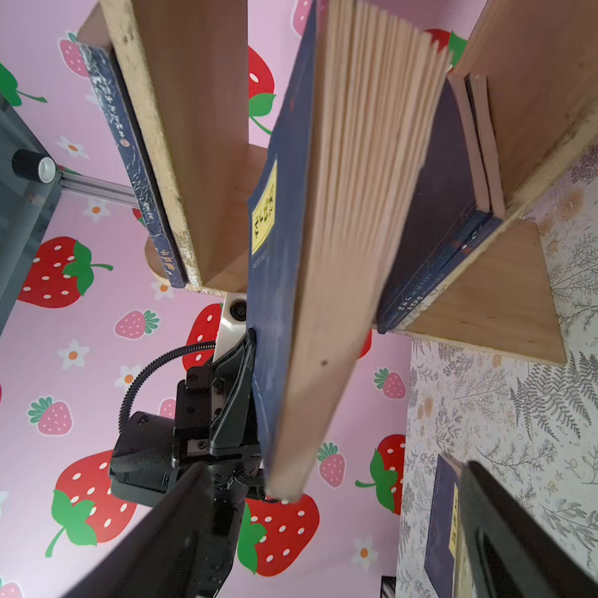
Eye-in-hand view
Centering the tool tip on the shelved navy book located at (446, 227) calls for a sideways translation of 7.5 cm right.
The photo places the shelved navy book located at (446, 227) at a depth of 23.4 cm.
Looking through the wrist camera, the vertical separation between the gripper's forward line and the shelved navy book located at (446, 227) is 2.2 cm up.
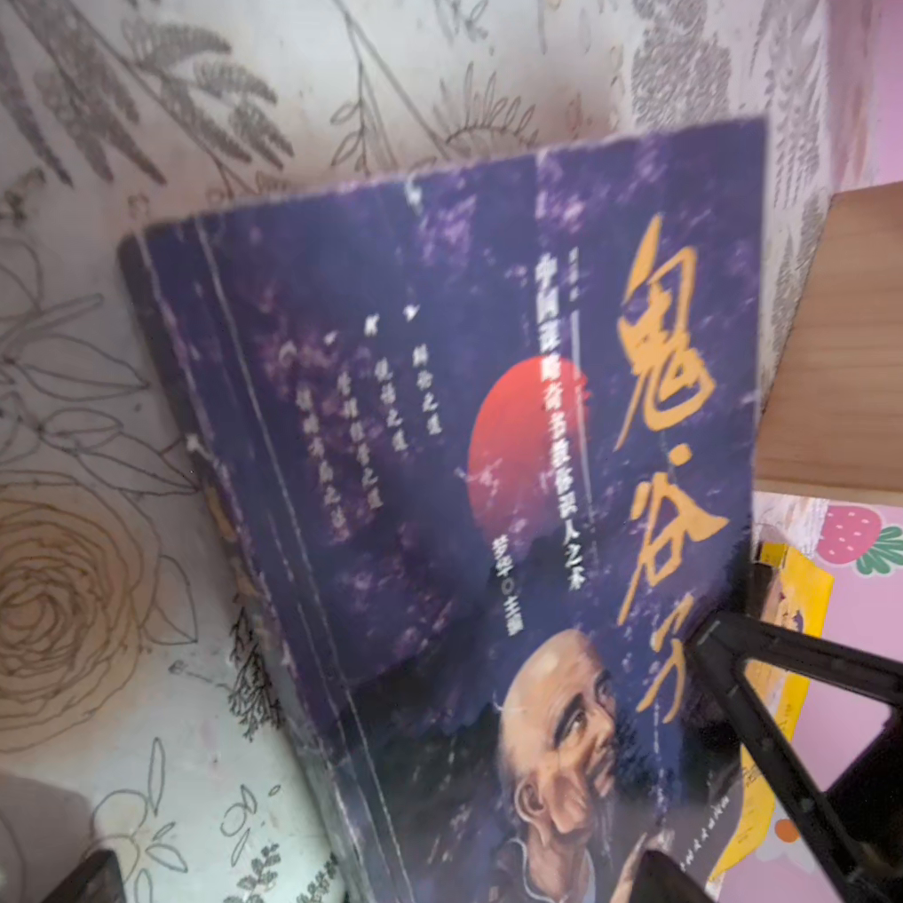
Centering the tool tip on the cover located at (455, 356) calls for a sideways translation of 1.3 cm right.
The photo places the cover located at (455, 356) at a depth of 10.7 cm.
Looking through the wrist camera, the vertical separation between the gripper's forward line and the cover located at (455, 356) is 6.6 cm up.
